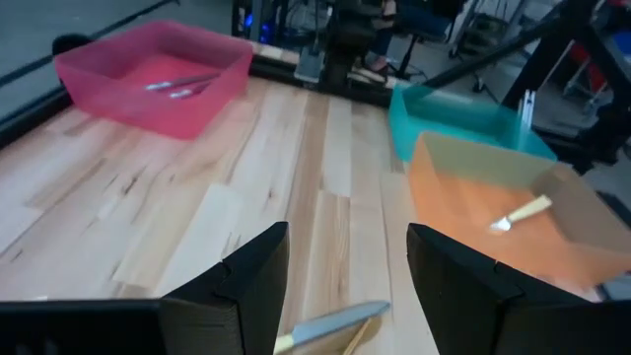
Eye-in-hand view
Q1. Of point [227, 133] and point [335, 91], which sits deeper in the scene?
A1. point [335, 91]

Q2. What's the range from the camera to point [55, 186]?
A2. 33.1 cm

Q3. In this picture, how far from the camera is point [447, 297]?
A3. 7.8 cm

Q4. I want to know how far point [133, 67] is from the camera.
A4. 53.2 cm

